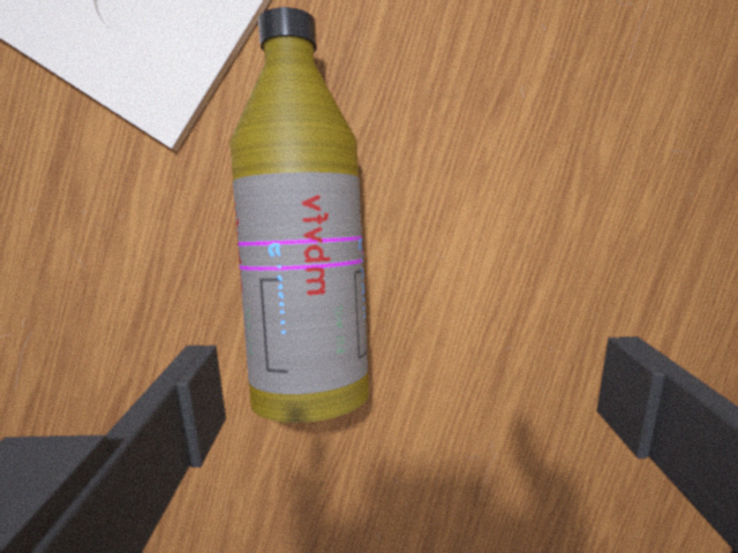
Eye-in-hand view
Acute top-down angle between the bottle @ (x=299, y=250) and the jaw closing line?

approximately 89°

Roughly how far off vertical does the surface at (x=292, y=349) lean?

approximately 82°

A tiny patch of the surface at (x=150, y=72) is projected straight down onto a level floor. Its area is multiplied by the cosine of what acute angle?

approximately 0°

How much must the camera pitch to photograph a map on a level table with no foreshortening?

approximately 7°

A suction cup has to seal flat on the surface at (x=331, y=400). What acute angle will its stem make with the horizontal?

approximately 67°

